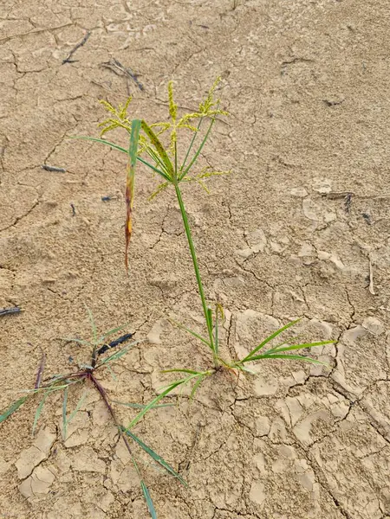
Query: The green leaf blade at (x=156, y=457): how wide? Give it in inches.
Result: Approximately 0.2 in
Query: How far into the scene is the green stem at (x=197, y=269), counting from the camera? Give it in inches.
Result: Approximately 23.9 in
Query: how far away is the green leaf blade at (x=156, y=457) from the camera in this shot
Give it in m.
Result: Approximately 0.610 m
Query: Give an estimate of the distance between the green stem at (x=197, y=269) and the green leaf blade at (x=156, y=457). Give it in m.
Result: Approximately 0.166 m
